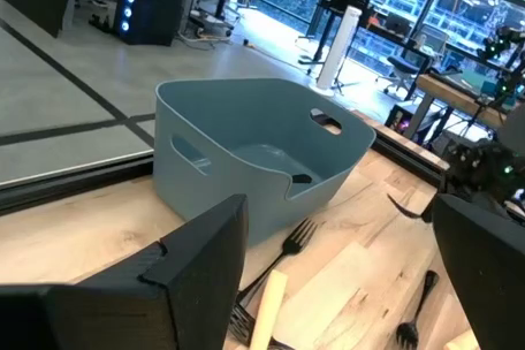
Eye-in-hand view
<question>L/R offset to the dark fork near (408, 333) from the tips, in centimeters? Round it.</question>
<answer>9 cm right</answer>
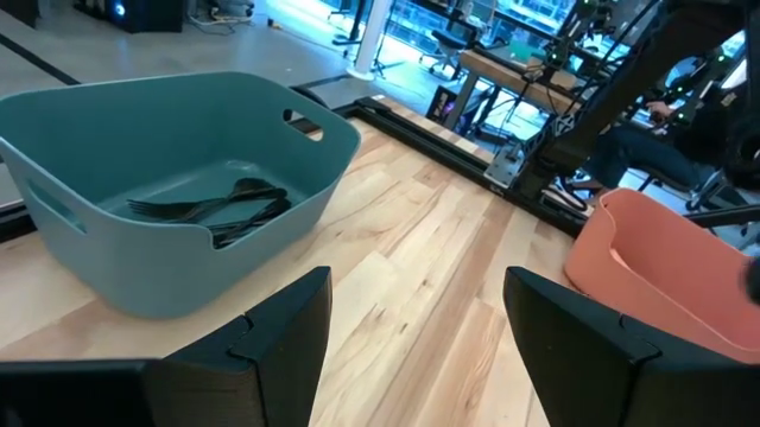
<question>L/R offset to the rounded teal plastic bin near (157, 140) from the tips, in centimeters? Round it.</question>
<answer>24 cm left</answer>
